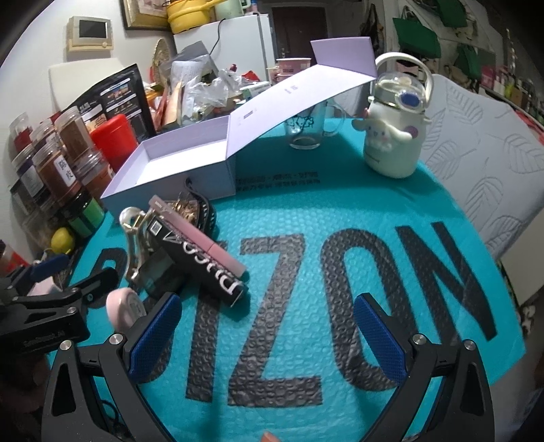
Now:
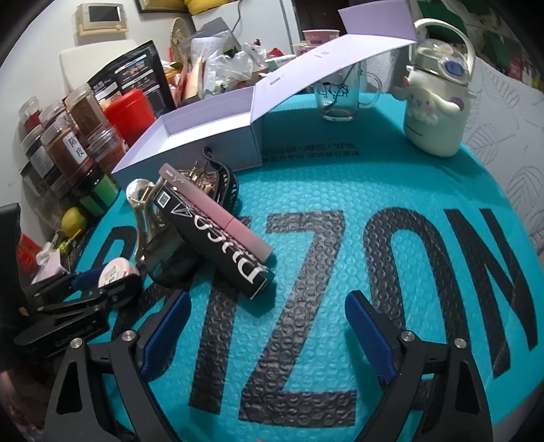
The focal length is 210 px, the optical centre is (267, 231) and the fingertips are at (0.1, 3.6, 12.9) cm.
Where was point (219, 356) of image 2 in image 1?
[208, 355]
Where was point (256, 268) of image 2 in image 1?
[234, 282]
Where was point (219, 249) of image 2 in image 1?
[204, 269]
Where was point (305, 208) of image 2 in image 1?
[272, 232]
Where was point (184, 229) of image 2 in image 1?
[174, 253]
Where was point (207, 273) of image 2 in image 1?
[193, 288]
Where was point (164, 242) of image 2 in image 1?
[154, 264]
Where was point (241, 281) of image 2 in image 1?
[223, 293]
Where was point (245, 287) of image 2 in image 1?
[226, 298]
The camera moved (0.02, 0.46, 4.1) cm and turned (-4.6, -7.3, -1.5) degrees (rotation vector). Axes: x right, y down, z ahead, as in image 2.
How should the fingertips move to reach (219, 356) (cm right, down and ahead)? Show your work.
In image 1: (208, 355)
Lens distortion: too large to triangulate
Depth ≈ 12.5 cm
Right of the camera ≈ -3.4 cm
Down from the camera ≈ 8.7 cm
Offset = (right, down, depth) − fingertips = (-3.4, 8.7, 12.5) − (0.1, 3.6, 12.9) = (-3.5, 5.1, -0.4) cm
Between the fingers? no
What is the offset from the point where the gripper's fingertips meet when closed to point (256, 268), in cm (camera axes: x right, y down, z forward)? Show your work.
In image 1: (234, 282)
Lens distortion: small
With the camera's turn undone = (234, 282) rotated by (4.6, 7.3, 1.5) degrees = (260, 263)
Parallax in y = 263 − 268 = -5 px, too small to triangulate
Depth ≈ 13.1 cm
Right of the camera = (x − centre x) × depth / focal length = (256 − 267) × 13.1 / 210 = -0.7 cm
Down from the camera = (y − centre y) × depth / focal length = (268 − 231) × 13.1 / 210 = 2.3 cm
Offset = (right, down, depth) − fingertips = (-0.7, 2.3, 13.1) − (0.1, 3.6, 12.9) = (-0.8, -1.3, 0.2) cm
Between the fingers? maybe
